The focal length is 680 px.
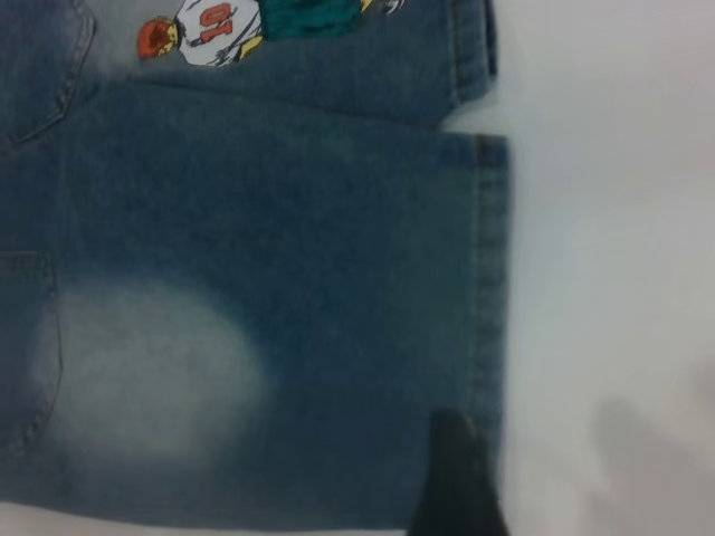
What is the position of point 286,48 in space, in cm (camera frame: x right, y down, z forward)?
(-3.6, -12.4, 37.5)

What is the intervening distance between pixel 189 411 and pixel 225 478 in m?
0.040

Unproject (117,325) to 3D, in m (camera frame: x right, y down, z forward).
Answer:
(-0.128, 0.028, 0.375)

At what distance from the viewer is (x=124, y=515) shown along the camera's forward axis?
1.190ft

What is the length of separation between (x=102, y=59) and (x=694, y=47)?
1.070 feet

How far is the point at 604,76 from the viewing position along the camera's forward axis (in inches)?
12.79

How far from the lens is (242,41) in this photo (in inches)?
15.20

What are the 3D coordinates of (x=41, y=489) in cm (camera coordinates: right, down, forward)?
(-17.2, 12.0, 38.2)

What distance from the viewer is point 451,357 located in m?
0.318

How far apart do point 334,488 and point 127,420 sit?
0.122 meters

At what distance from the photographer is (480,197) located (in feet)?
1.077

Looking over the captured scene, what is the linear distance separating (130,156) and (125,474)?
172 mm

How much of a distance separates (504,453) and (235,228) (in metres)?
0.174

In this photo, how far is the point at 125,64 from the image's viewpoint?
1.339ft

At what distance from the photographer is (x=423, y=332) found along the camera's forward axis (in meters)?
0.324

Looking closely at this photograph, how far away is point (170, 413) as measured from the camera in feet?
1.178

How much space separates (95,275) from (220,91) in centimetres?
12.4

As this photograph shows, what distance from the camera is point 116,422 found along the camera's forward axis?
1.210 feet
